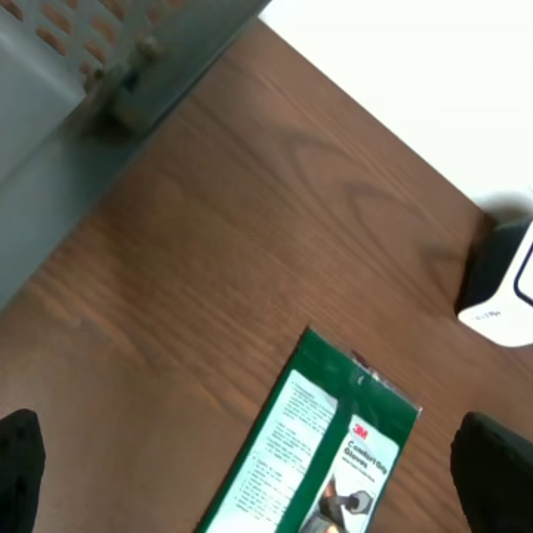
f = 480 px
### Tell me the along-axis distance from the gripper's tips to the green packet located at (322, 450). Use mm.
226 millimeters

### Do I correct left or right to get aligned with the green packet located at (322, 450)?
Right

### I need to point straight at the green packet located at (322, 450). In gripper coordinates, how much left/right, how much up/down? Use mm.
Right 61 millimeters, then down 245 millimeters

